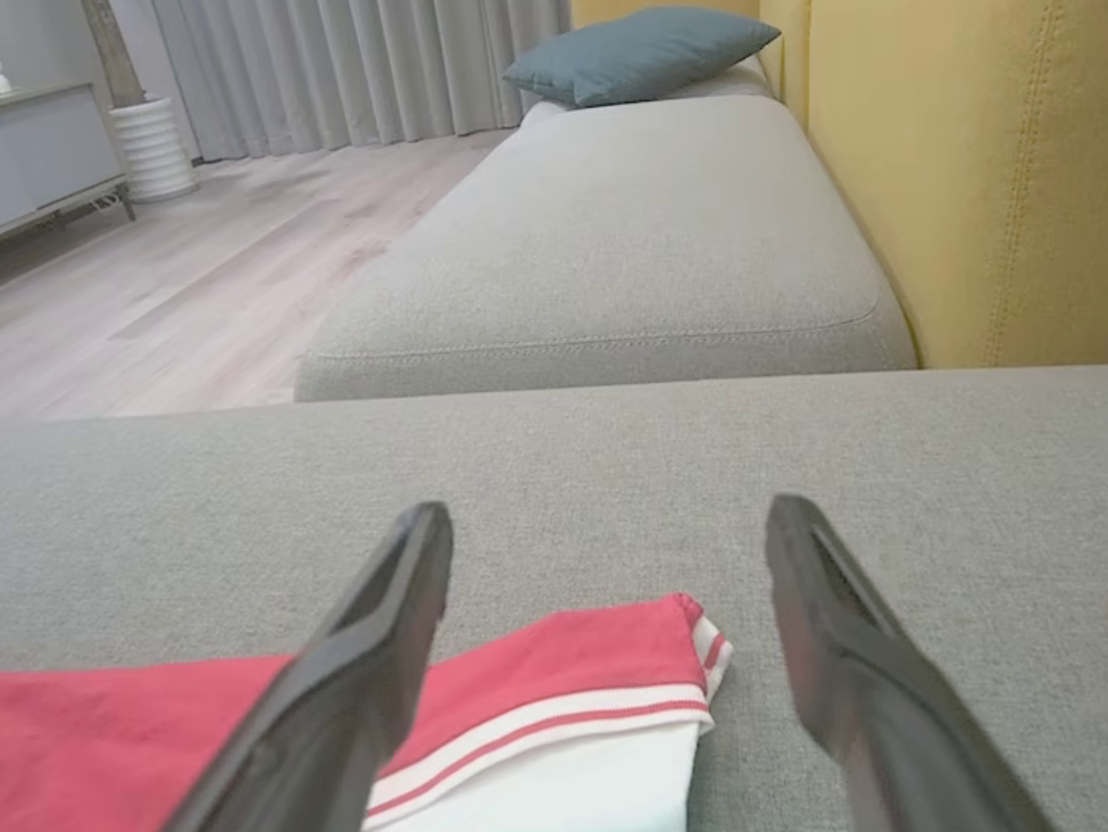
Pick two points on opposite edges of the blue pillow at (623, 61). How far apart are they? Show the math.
True size ≈ 49.6 cm
Edge pixels: (531, 90), (754, 20)
Size in the image = √((754 − 531)² + (90 − 20)²) = 234 px
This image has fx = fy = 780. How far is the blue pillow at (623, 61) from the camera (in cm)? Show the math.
Distance = focal length × true size / size in the image = 780 × 49.6 / 234 = 165.3 cm
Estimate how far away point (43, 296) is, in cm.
218.2
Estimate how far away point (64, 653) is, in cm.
32.5
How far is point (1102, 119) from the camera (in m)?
0.470
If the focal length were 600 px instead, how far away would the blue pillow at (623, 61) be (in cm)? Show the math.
Distance = focal length × true size / size in the image = 600 × 49.6 / 234 = 127.2 cm
